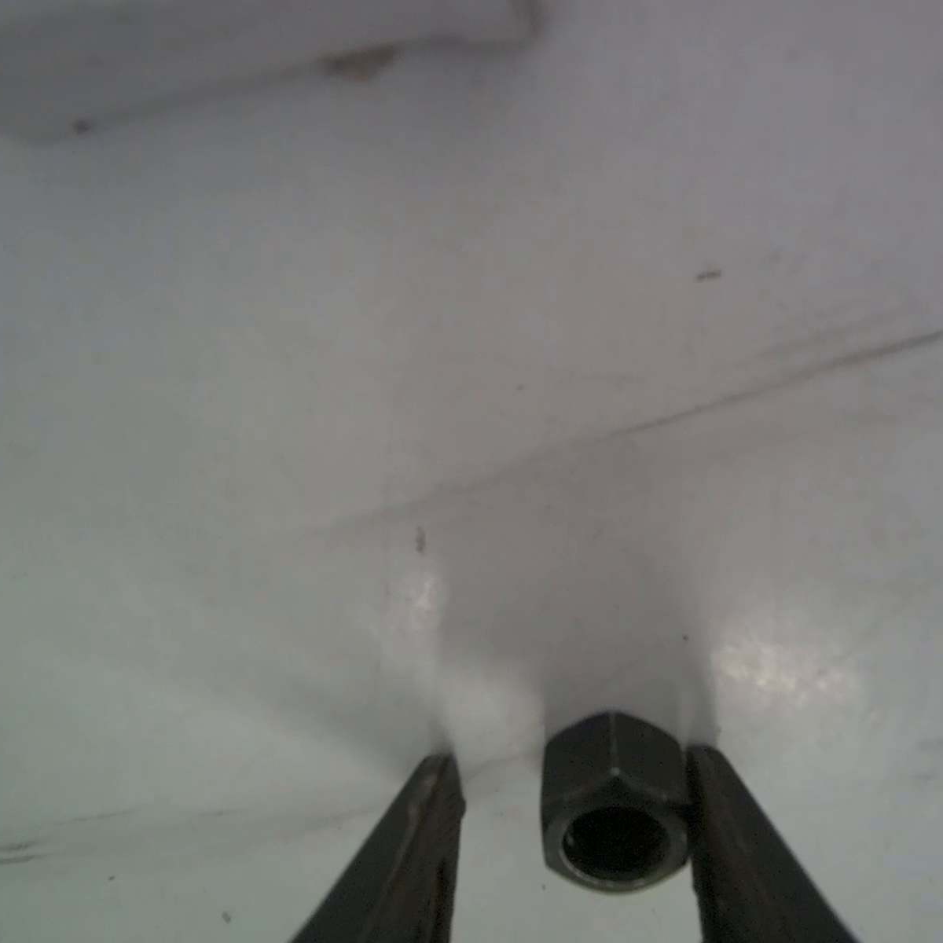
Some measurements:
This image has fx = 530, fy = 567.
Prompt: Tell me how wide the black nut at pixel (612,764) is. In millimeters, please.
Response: About 23 mm.

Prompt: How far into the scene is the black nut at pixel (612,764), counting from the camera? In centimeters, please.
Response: About 8.1 cm.

